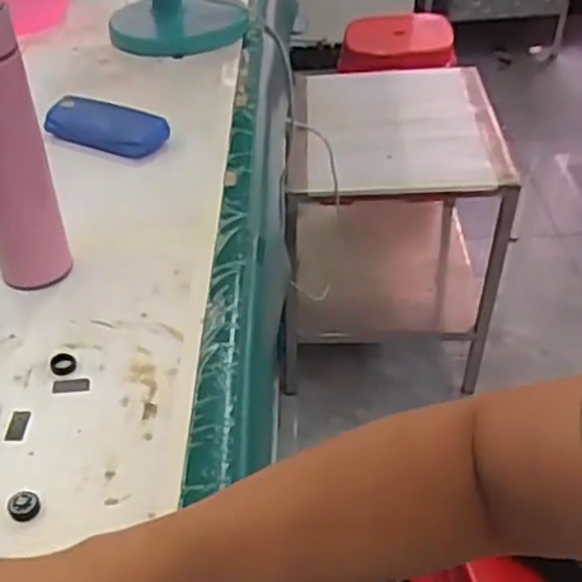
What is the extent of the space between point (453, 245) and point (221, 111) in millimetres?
1012

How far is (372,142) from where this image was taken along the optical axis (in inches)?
58.55

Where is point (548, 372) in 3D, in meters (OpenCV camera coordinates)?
(0.573, 0.194, 1.770)

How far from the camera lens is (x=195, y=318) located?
1.972 ft

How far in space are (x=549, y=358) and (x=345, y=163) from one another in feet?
2.370

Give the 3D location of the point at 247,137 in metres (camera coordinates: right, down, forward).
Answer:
(-0.052, -0.164, 0.845)

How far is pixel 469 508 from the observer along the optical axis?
13.85 inches

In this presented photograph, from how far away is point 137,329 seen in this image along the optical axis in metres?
0.587

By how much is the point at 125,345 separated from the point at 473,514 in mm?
313

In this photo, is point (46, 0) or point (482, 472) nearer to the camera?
point (482, 472)

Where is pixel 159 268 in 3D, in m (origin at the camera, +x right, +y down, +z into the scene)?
(-0.116, -0.018, 0.649)

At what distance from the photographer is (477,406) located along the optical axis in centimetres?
37.2

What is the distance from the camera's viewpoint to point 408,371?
168.9 centimetres

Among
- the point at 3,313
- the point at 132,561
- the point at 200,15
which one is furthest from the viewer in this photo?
the point at 200,15

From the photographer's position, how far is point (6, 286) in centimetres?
62.9

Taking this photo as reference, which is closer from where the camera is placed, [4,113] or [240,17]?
[4,113]

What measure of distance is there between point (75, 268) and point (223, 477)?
26.2cm

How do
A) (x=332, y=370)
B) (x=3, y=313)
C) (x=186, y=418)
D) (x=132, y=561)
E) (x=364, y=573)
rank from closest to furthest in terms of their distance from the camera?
(x=132, y=561), (x=364, y=573), (x=186, y=418), (x=3, y=313), (x=332, y=370)

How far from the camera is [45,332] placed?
58.4cm

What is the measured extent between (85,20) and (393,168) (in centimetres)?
57.1

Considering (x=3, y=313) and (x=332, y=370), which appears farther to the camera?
(x=332, y=370)

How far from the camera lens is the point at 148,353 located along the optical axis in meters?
0.566

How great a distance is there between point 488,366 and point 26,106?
1379 mm
